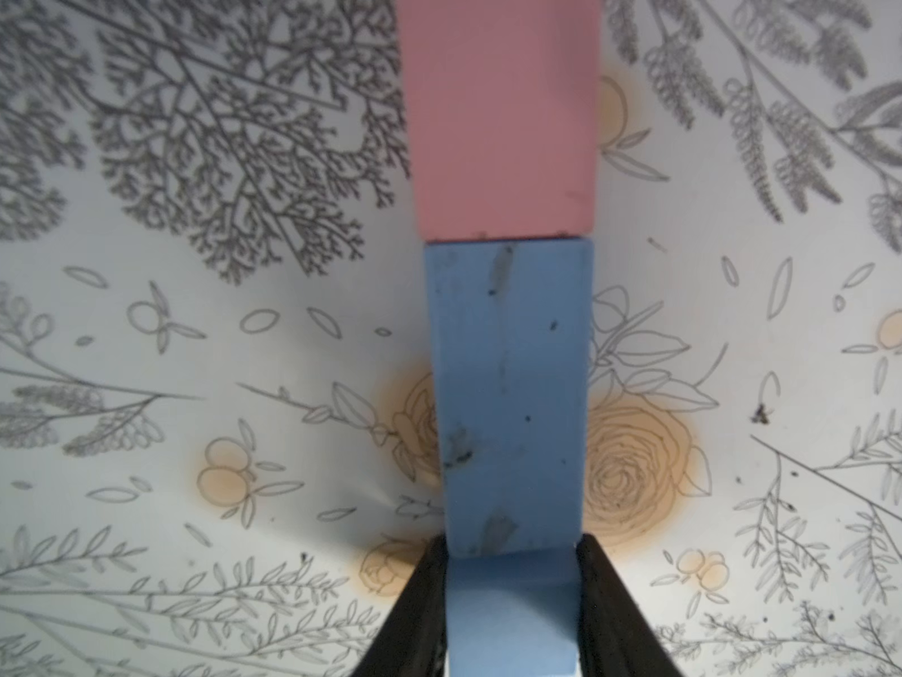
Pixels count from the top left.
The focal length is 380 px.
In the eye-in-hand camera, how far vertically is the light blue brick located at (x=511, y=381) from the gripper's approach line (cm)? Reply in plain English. Nudge it 5.0 centimetres up.
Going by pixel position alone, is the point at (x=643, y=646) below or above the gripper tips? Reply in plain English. The point at (x=643, y=646) appears below the gripper tips in the picture.
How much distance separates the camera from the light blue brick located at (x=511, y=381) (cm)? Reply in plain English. The camera is 6.8 centimetres from the light blue brick located at (x=511, y=381).
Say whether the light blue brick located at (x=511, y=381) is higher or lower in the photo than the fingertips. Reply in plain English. The light blue brick located at (x=511, y=381) is higher in the photo.
